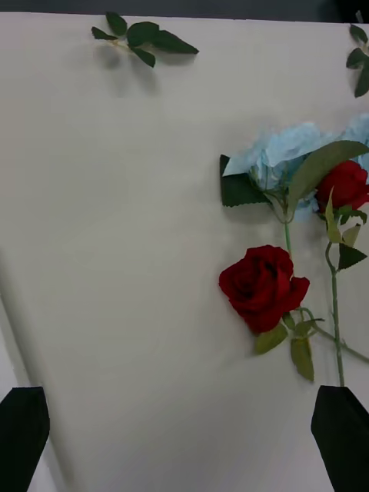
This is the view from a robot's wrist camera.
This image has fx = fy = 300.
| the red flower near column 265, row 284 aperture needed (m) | 0.08 |
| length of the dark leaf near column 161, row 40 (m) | 0.05 |
